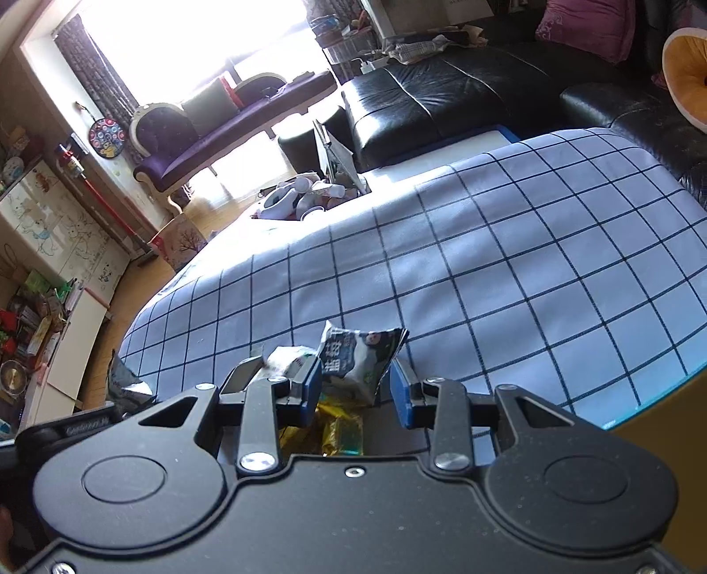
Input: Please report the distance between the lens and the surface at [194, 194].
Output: 252.6 cm
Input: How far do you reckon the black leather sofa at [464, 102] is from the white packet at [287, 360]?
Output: 98.1 cm
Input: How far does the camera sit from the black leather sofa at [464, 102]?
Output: 86.8 cm
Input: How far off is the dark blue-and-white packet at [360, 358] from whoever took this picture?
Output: 18.2 cm
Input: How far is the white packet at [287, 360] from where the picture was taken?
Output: 20.2 cm
